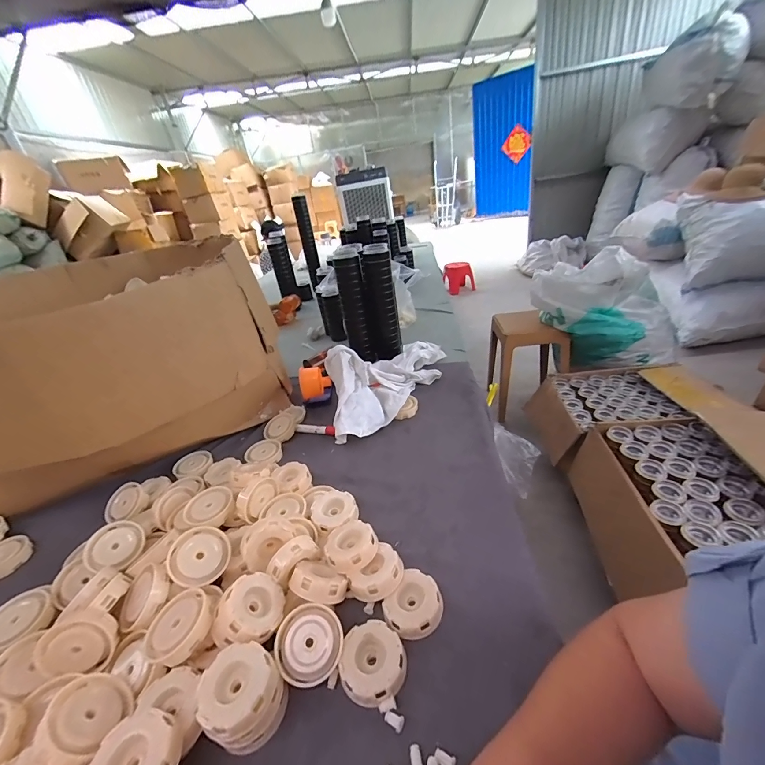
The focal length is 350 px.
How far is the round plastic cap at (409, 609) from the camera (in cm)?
39.2
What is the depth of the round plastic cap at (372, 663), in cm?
35.4
